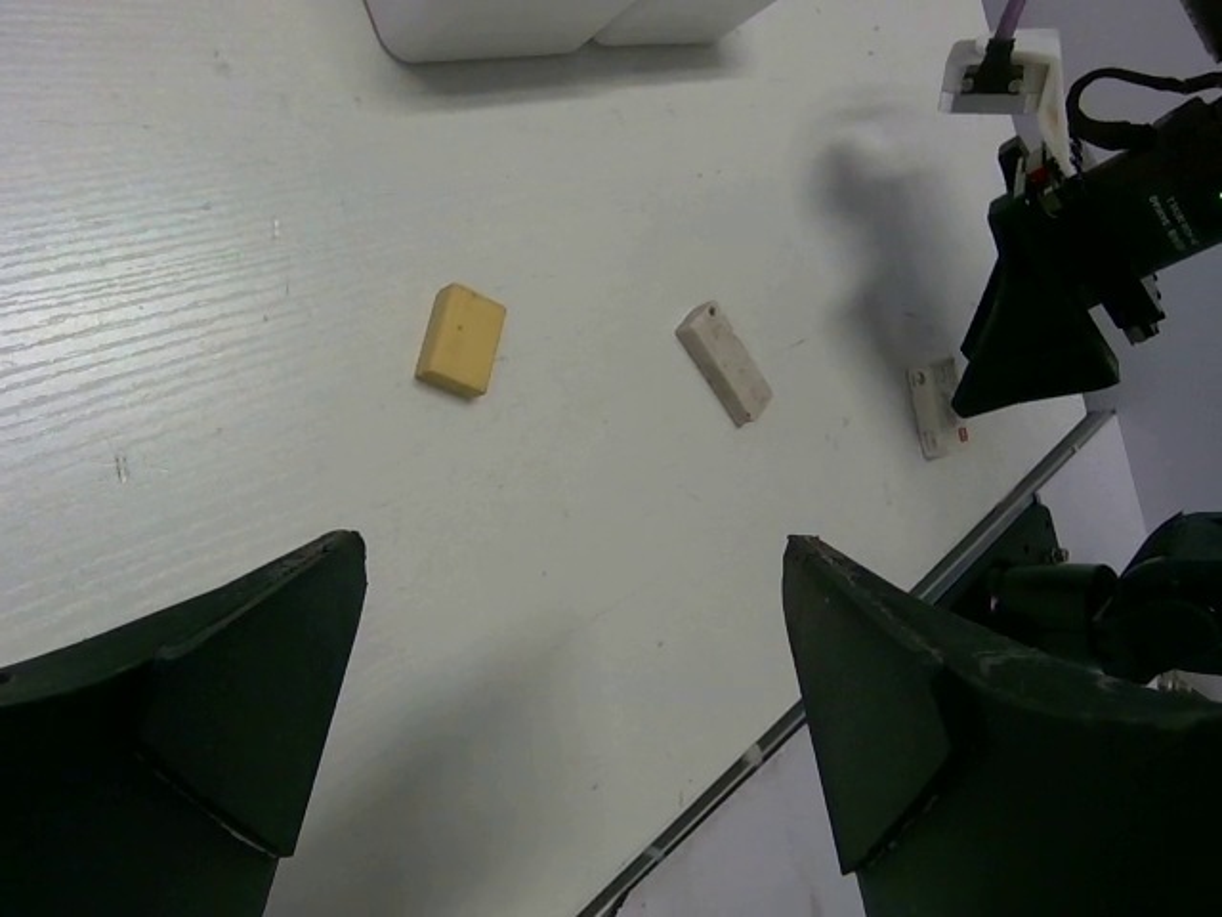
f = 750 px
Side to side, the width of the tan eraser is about 2.4 cm.
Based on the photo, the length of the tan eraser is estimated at 3.5 cm.
